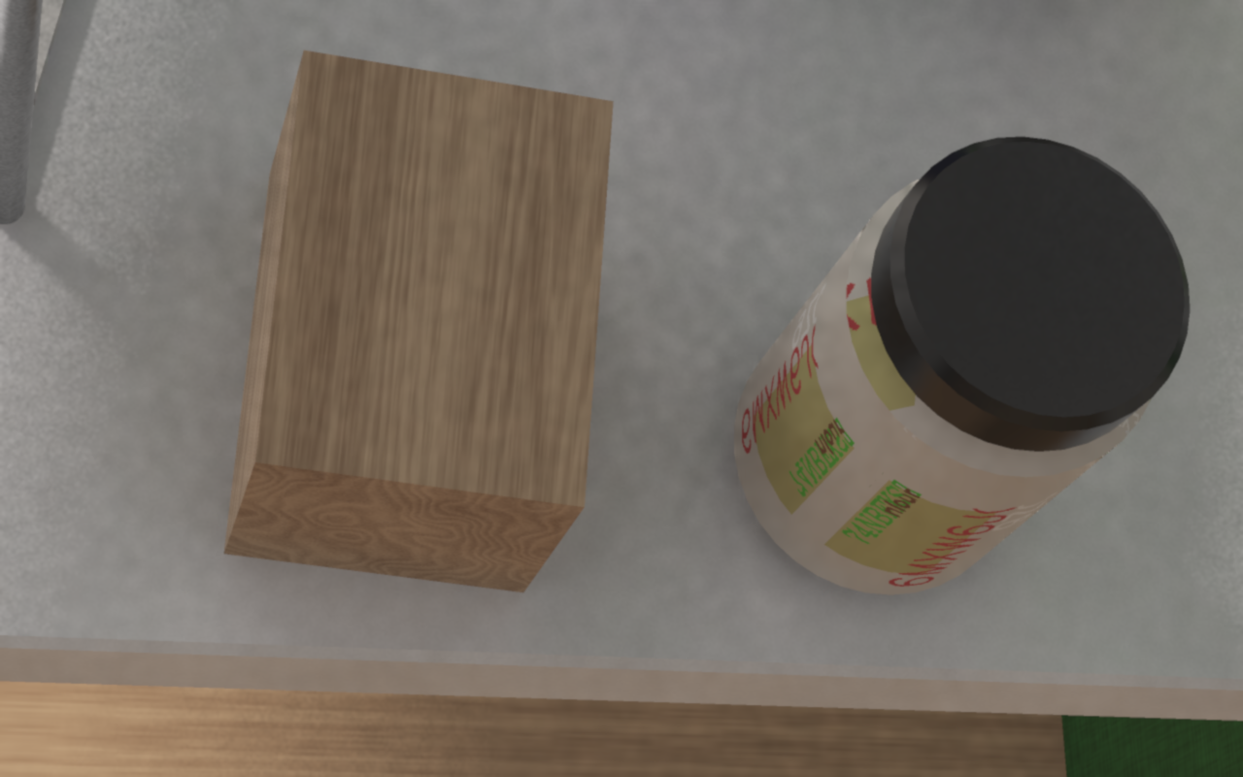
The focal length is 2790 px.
The distance between the camera and the jar near [961, 364] comes out to 19.3 inches.
The camera is separated from the block near [422, 326] by 20.4 inches.
Checking the spot at [288, 491] against the spot at [1099, 465], the one with less depth is the spot at [288, 491].
In the real scene, the spot at [1099, 465] and the block near [422, 326] are separated by 6.6 inches, point to point.
The spot at [385, 294] is at a depth of 20.5 inches.
The straight-line distance between the spot at [564, 231] and the jar near [961, 364] is 3.4 inches.
From the look of it, the spot at [21, 578] is 21.4 inches from the camera.
The distance between the camera and the spot at [564, 231] comes out to 21.0 inches.
